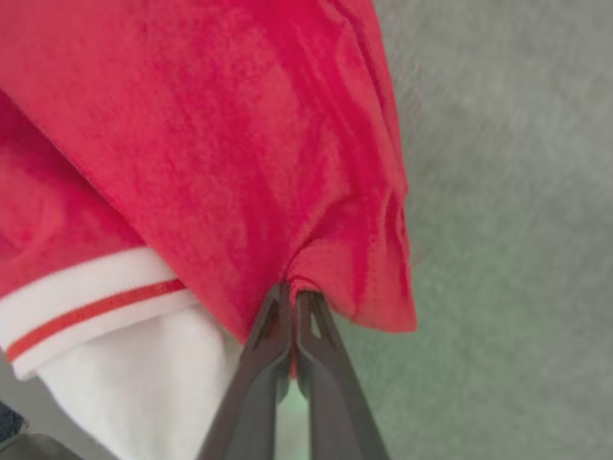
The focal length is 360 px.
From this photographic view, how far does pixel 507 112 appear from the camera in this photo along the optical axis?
0.12m

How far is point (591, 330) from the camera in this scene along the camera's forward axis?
13.1 centimetres

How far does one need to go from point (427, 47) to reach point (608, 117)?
0.06 metres

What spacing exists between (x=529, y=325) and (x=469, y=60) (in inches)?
3.73

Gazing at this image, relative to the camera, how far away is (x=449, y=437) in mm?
146

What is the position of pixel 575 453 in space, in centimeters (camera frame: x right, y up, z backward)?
(10.3, -8.6, -14.1)

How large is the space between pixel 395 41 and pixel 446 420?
14.2cm

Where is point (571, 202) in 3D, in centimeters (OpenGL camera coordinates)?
(8.9, 0.9, -12.5)

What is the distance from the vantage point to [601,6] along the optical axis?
11.4 cm

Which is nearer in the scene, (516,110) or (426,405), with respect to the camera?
(516,110)

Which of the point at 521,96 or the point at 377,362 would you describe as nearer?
the point at 521,96

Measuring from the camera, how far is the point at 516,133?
12.3 cm

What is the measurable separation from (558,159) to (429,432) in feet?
0.37

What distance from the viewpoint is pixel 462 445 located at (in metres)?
0.15

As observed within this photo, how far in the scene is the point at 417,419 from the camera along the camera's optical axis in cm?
14.7

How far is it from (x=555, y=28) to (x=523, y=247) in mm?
72

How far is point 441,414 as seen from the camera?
14.5 cm

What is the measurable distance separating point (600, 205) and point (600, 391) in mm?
69

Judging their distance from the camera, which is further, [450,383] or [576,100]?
[450,383]

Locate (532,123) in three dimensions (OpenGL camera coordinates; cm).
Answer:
(7.4, 3.5, -12.2)

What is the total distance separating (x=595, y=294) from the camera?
0.13 m
